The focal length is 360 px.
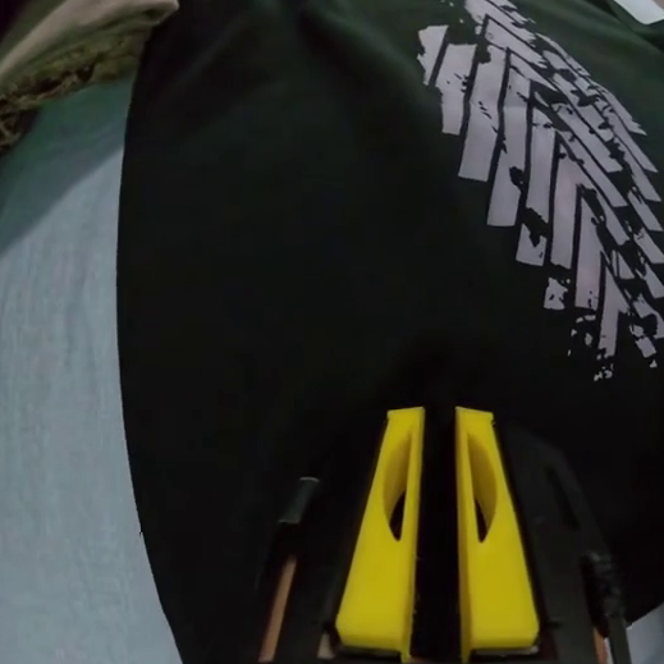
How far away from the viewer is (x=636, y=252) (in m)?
0.183

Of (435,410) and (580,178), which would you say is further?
(580,178)

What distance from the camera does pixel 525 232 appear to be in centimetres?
18.3

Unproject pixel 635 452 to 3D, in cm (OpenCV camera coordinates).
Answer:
(17.4, 6.3, 15.0)

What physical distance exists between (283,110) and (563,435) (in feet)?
0.800

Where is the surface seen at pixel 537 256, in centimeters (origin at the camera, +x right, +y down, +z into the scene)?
(11.0, -4.7, 18.0)

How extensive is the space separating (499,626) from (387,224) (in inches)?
6.87

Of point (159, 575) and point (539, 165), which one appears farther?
point (539, 165)

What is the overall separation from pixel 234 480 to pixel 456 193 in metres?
0.183

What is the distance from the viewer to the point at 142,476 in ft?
0.511

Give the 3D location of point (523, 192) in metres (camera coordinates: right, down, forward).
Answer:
(0.106, -0.088, 0.189)

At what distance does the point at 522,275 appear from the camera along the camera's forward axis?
0.176 meters

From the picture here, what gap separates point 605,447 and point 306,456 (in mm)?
162

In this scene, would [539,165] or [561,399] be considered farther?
[539,165]

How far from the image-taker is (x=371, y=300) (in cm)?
17.3

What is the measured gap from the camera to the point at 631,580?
129 millimetres

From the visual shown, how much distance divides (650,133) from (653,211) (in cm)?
10.1

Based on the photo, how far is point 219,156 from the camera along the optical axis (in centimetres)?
19.5

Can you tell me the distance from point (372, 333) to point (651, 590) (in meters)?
0.245

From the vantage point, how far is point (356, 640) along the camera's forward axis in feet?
0.161

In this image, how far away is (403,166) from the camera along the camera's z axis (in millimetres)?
192
